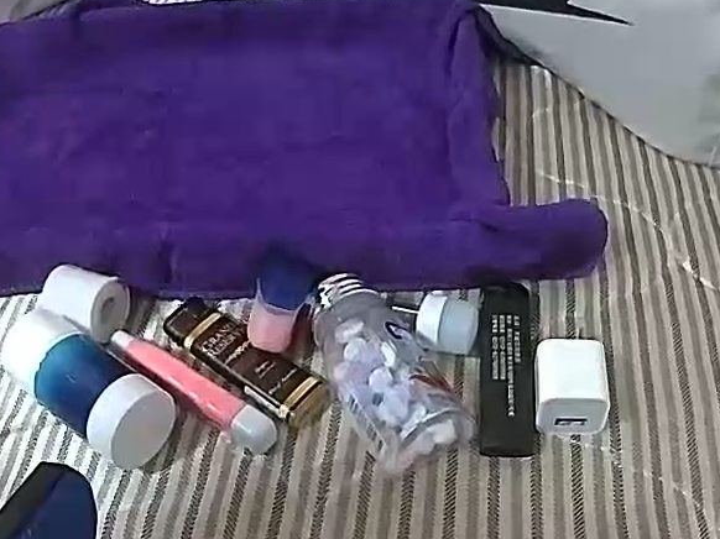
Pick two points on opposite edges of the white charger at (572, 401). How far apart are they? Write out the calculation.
True span ≈ 3.8 cm
Opposite edges: (572, 339), (572, 437)
Apparent span = 437 − 339 = 98 px
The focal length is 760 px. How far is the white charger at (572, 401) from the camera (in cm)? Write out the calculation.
Depth = focal length × true span / apparent span = 760 × 3.8 / 98 = 29.5 cm
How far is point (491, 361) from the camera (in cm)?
30.1
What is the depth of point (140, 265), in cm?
31.9
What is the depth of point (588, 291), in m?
0.34
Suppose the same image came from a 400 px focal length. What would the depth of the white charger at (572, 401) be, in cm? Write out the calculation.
Depth = focal length × true span / apparent span = 400 × 3.8 / 98 = 15.5 cm
